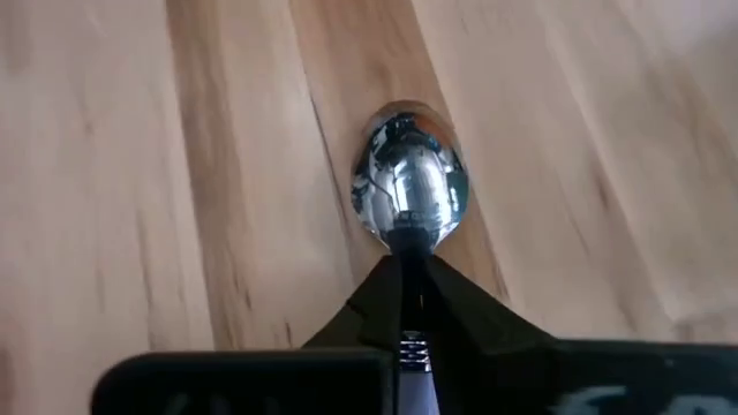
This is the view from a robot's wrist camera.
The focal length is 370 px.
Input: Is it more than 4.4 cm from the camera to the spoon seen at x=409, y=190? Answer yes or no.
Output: Yes.
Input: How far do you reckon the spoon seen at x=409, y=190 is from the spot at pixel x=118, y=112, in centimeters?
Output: 10.3 cm.
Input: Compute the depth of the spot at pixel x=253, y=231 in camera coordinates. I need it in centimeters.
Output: 11.7 cm.
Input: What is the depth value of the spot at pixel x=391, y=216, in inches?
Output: 4.2 in.
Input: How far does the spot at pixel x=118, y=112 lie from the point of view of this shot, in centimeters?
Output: 12.6 cm.
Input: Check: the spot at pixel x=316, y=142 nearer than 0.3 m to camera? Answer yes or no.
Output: Yes.
